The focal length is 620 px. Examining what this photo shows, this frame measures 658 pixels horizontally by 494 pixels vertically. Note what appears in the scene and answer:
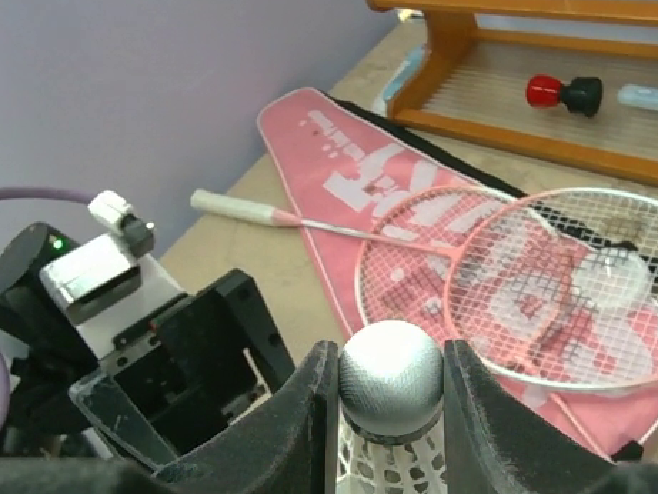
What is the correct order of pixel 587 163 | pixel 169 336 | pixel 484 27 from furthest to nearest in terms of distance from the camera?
1. pixel 484 27
2. pixel 587 163
3. pixel 169 336

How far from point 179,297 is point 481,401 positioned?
0.965 feet

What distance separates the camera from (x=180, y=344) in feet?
1.193

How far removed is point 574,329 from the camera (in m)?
0.484

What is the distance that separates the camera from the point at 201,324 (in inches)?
14.50

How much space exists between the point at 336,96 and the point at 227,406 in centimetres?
61.7

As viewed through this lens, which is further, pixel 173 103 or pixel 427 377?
pixel 173 103

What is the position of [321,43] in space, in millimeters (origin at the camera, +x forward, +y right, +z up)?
(953, -7, 302)

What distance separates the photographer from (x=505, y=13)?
1.920ft

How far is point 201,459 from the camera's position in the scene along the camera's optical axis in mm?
80

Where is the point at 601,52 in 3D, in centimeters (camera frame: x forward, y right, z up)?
(70.2, 31.7, 22.7)

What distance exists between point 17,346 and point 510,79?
1.998 feet

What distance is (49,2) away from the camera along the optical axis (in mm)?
720

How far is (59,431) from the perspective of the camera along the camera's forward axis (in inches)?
17.34

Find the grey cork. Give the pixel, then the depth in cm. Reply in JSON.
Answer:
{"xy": [390, 374], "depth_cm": 13.5}

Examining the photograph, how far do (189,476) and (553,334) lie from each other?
468 mm

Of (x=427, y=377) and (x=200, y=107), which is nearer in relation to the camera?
(x=427, y=377)

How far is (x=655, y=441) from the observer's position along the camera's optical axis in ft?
1.365
